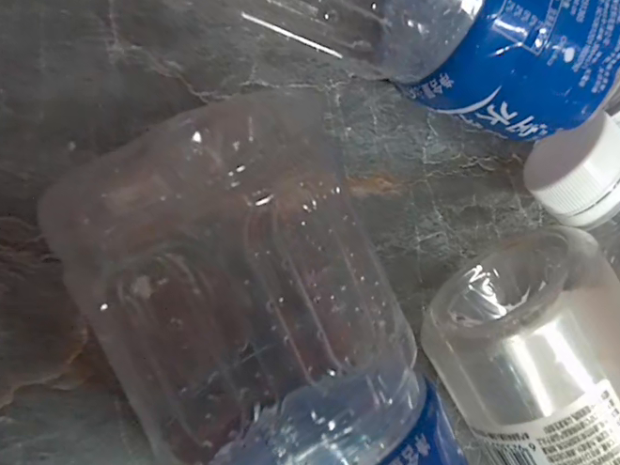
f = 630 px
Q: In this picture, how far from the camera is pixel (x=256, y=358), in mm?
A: Pixel (x=256, y=358) sits about 124 millimetres away.
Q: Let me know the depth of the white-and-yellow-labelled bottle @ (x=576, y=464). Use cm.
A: That's 16.1 centimetres.
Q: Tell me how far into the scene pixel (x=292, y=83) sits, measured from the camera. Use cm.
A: Its depth is about 19.1 centimetres.
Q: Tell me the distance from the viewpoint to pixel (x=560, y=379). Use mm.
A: That's 157 millimetres.
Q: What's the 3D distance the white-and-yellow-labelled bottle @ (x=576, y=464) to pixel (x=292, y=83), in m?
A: That's roughly 0.128 metres.
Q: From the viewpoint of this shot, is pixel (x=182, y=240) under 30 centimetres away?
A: Yes
